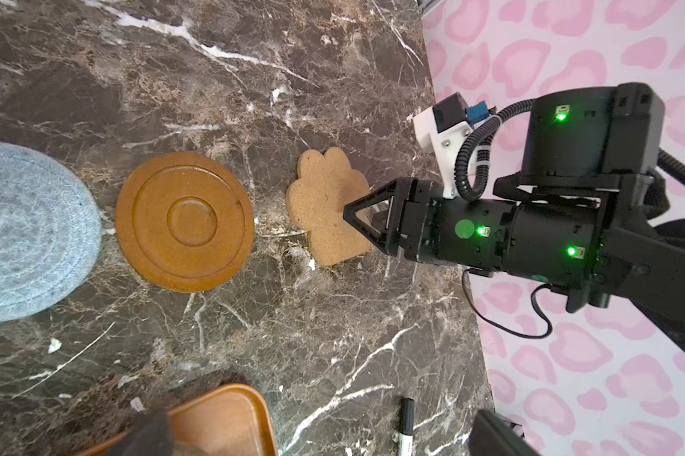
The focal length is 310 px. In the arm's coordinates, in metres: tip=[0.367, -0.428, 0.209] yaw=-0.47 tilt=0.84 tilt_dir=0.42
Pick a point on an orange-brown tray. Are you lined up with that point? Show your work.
Orange-brown tray: pixel (223, 422)
Going straight down, the gripper lands at: (173, 350)
Error right in the picture ≈ 0.041 m
Error up in the picture ≈ -0.059 m
Picture right, in the arm's axes = (cos(yaw), sin(yaw)) = (cos(-0.47), sin(-0.47)) = (0.892, -0.453)
Picture up, in the arm's axes = (-sin(yaw), cos(yaw)) = (0.453, 0.892)
Move = error right × picture right + error up × picture up = 0.041 × (0.892, -0.453) + (-0.059) × (0.453, 0.892) = (0.010, -0.071) m
Target = tip + move = (0.367, -0.428) + (0.010, -0.071) = (0.377, -0.499) m
Distance to move = √(0.010² + (-0.071)²) = 0.072 m
Lined up (within 0.02 m)? 0.072 ≥ 0.02, so no
